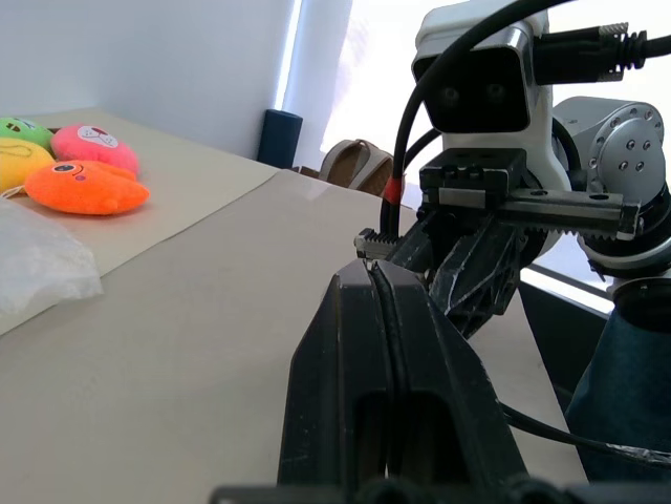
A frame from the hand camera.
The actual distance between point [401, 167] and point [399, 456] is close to 13.9 centimeters.
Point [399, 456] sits 6.5 centimeters from the camera.
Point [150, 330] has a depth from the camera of 29.0 centimeters.
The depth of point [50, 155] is 43.3 centimeters.
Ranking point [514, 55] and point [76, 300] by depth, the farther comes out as point [76, 300].
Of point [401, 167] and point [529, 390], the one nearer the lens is point [401, 167].
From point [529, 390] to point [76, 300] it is 35.4 centimeters.
